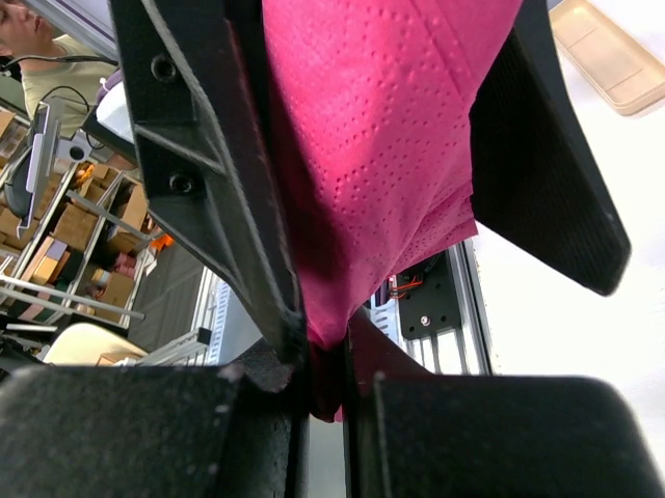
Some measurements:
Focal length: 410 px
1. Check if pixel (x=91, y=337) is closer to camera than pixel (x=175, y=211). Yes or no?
no
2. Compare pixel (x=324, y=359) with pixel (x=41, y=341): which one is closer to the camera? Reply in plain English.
Comparing pixel (x=324, y=359) with pixel (x=41, y=341), the nearer to the camera is pixel (x=324, y=359).
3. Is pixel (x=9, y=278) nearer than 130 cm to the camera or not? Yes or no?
no
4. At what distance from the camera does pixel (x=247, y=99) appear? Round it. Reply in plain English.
Measured from the camera, pixel (x=247, y=99) is 7 cm away.
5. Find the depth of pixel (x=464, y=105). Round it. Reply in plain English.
Pixel (x=464, y=105) appears at a camera distance of 8 cm.
